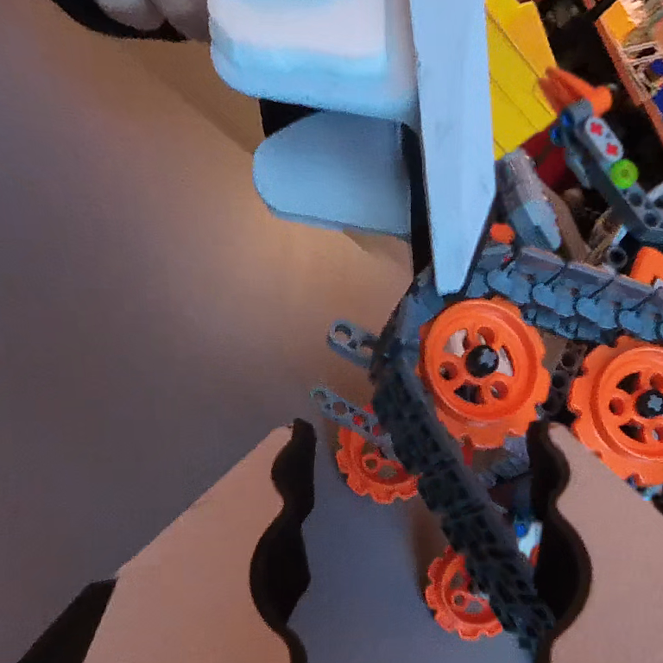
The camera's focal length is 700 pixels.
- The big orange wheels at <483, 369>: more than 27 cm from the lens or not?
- No.
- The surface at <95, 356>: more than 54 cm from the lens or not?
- No.
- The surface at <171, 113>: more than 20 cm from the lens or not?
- Yes.
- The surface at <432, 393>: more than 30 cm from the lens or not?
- No.
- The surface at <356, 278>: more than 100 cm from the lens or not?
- No.
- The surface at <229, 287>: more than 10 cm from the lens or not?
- Yes.
